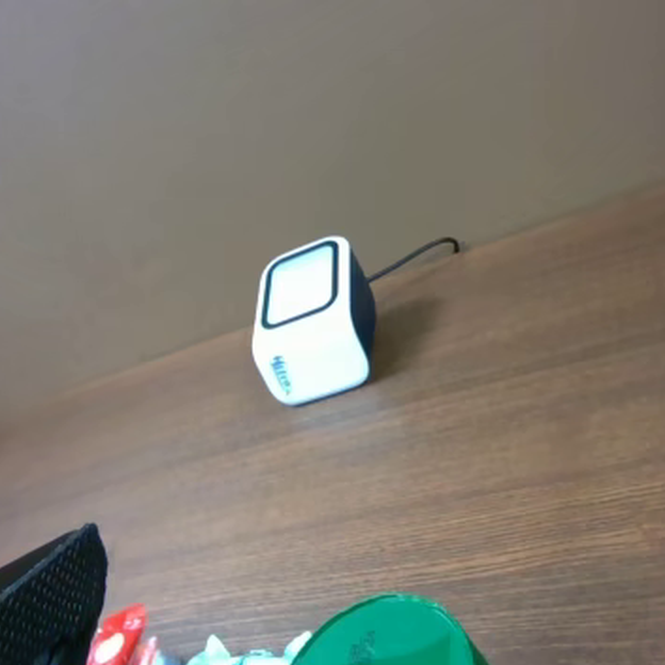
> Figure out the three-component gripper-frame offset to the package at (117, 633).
left 14.2 cm, then down 19.1 cm, then forward 14.2 cm
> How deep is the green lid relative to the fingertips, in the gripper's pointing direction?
6.0 cm
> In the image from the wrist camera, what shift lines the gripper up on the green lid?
left 0.2 cm, then down 9.1 cm
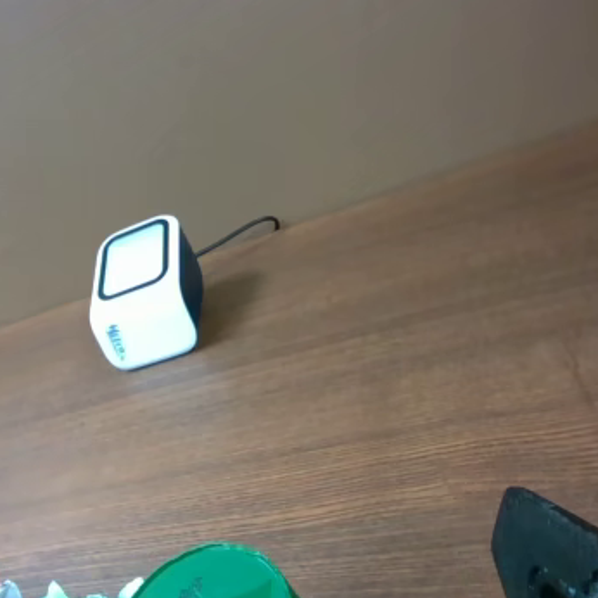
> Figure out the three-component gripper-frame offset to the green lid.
left 0.2 cm, then down 9.1 cm, then forward 6.0 cm
